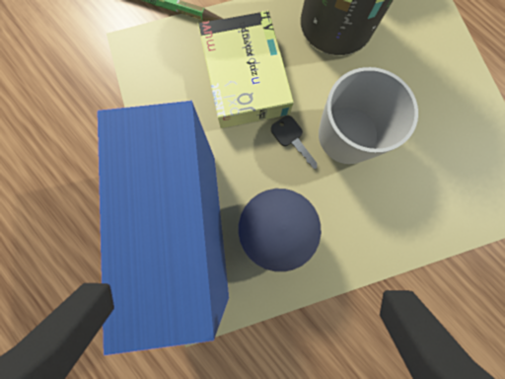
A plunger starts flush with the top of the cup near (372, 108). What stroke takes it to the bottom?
0.046 meters.
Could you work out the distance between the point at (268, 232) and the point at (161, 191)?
0.069 meters.
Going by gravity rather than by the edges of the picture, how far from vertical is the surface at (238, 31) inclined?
90°.
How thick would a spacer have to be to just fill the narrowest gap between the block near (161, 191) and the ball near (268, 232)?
0.013 meters.
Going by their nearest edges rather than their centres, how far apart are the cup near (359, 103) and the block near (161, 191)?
0.083 meters.
